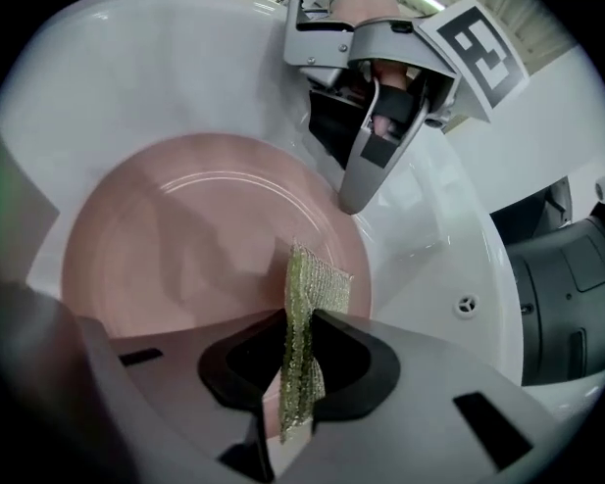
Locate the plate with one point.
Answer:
(176,248)

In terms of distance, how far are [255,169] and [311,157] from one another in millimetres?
91

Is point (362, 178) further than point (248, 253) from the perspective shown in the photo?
No

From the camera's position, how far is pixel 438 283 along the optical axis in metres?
0.130

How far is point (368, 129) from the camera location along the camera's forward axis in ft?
0.239

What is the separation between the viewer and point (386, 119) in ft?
0.218

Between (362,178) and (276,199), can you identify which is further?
(276,199)

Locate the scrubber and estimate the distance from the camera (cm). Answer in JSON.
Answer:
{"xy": [301, 327], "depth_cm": 9.5}

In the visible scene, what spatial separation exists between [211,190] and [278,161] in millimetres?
61

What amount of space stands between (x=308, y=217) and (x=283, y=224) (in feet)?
0.083

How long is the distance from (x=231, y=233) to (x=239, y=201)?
0.028 m

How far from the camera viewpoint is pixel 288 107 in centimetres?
12.9

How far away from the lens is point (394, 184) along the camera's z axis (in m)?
0.176

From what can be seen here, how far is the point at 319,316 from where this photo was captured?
9.3cm

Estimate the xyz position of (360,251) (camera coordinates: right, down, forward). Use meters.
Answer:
(0.063, 0.010, 0.155)

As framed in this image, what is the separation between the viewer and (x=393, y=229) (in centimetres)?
19.6

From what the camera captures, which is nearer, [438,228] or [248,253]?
[248,253]

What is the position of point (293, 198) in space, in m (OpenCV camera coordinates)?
(-0.008, -0.041, 0.134)

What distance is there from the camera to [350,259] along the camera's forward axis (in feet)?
0.512
